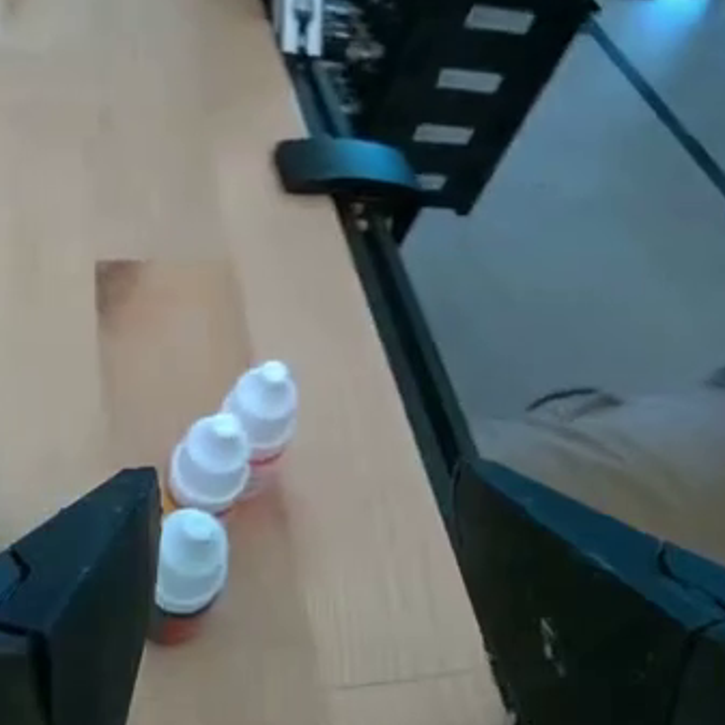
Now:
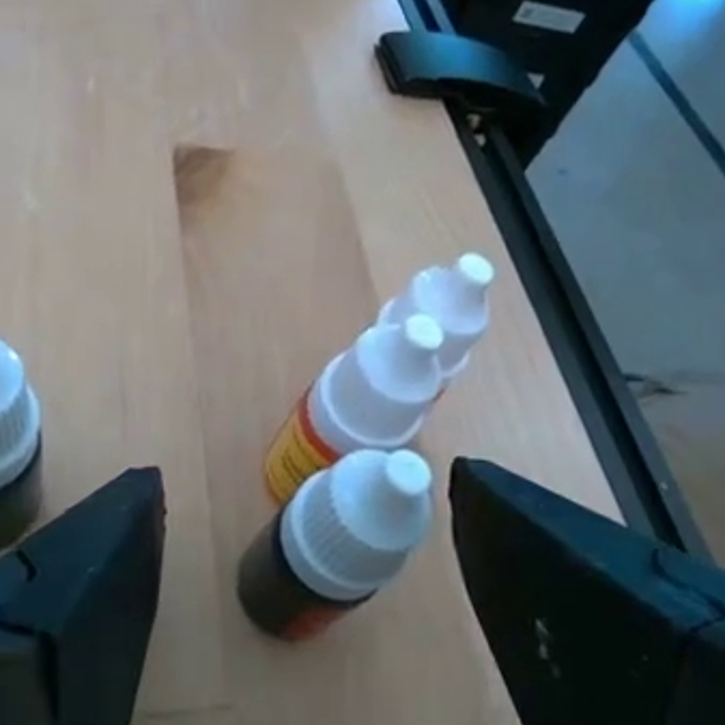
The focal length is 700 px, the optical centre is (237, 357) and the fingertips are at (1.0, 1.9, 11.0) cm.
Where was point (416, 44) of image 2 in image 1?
[308, 150]
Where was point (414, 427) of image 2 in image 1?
[238, 487]
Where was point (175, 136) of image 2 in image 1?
[97, 254]
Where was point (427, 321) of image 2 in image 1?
[228, 417]
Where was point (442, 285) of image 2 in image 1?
[252, 386]
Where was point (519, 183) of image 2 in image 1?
[391, 257]
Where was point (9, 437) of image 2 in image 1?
out of view
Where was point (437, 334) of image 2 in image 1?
[237, 424]
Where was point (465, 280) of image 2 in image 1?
[266, 382]
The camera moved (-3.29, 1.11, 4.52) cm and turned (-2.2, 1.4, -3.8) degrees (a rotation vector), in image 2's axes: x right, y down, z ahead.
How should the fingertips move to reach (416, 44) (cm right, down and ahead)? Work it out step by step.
In image 1: (308, 150)
Lens distortion: small
Corrected for the turn = (308, 150) rotated by (2.2, -1.4, 3.8) degrees = (306, 126)
Shift in x = 306 − 416 = -110 px
Pixels from centre = 306 − 237 = 69 px
Depth = (focal length × move right − pixels from centre × move ahead) / shift = (700 × (-3.29) − 69 × 4.52) / (-110) = (-2303 − 311.88) / (-110) = -2614.88 / (-110) = 23.8 cm
Right of the camera = (x − centre x) × depth / focal length = (416 − 237) × 23.8 / 700 = 6.1 cm
Down from the camera = (y − centre y) × depth / focal length = (44 − 357) × 23.8 / 700 = -10.6 cm
From the fingertips = (right, down, depth) − fingertips = (6.1, -10.6, 23.8) − (1.0, 1.9, 11.0) = (5.1, -12.5, 12.8) cm
Between the fingers? no
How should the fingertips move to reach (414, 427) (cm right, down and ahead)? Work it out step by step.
In image 1: (238, 487)
Lens distortion: small
Corrected for the turn = (238, 487) rotated by (2.2, -1.4, 3.8) degrees = (213, 459)
Shift in x = 213 − 414 = -201 px
Pixels from centre = 213 − 237 = -24 px
Depth = (focal length × move right − pixels from centre × move ahead) / shift = (700 × (-3.29) − (-24) × 4.52) / (-201) = (-2303 − (-108.48)) / (-201) = -2194.52 / (-201) = 10.9 cm
Right of the camera = (x − centre x) × depth / focal length = (414 − 237) × 10.9 / 700 = 2.8 cm
Down from the camera = (y − centre y) × depth / focal length = (427 − 357) × 10.9 / 700 = 1.1 cm
From the fingertips = (right, down, depth) − fingertips = (2.8, 1.1, 10.9) − (1.0, 1.9, 11.0) = (1.8, -0.8, -0.1) cm
Between the fingers? yes
